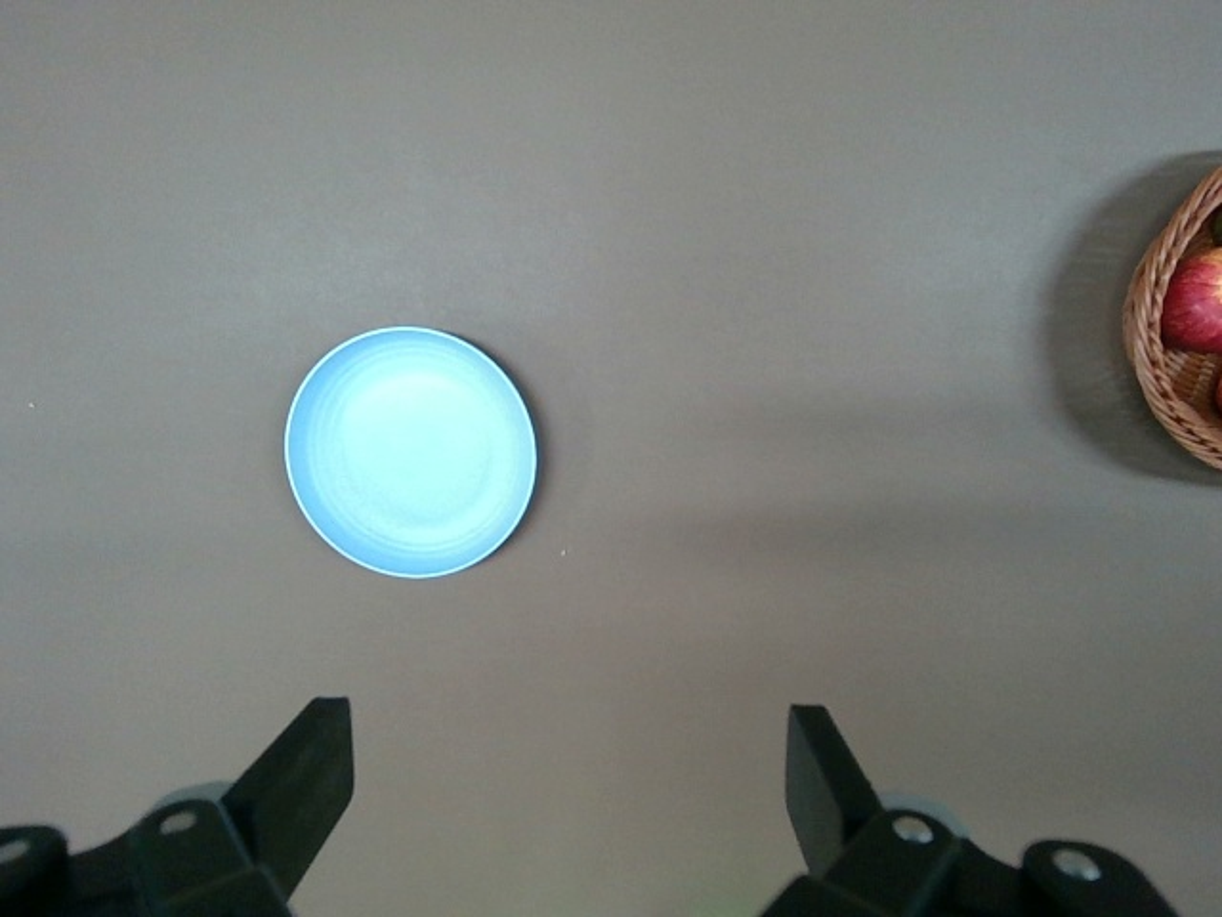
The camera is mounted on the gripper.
If this photo were rotated a quarter turn clockwise, which part would the wicker basket at (1177,381) end up in, top or bottom?
=> bottom
Would a gripper nudging the wicker basket at (1177,381) straight to the image's vertical midline push it left or right?
=> left
